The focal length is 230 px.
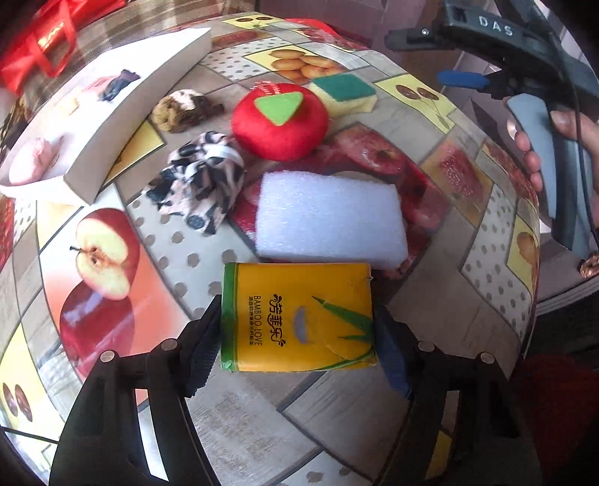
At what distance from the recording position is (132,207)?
5.24 inches

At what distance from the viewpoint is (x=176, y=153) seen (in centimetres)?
12.2

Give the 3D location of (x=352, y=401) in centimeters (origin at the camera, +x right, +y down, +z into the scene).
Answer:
(3.2, 9.0, 10.7)

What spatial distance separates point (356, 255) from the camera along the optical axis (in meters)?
0.120

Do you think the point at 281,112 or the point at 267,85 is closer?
the point at 281,112

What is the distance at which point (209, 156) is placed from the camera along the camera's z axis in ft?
0.377

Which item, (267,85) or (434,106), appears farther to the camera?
(434,106)

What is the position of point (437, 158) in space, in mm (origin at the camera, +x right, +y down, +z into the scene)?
(146, -89, 194)

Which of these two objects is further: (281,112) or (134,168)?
(134,168)

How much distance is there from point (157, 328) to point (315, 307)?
0.294 ft

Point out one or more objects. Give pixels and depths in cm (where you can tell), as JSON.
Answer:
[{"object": "white foam block", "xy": [329, 221], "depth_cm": 12.5}, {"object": "white tray", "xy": [112, 120]}, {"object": "brown scrunchie", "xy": [183, 108], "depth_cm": 16.0}, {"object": "red plush apple", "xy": [279, 122], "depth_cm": 10.5}, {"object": "black-and-white scrunchie", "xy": [198, 183], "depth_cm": 10.5}, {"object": "green-yellow sponge", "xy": [342, 94], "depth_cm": 17.4}]

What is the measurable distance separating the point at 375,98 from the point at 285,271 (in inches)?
7.97

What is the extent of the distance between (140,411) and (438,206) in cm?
26.3

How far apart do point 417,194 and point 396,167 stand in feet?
0.099

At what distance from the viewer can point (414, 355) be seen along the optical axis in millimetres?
68

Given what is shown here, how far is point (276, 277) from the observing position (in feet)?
0.338

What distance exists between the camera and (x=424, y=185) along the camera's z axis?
0.175m

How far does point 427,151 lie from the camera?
0.195 meters
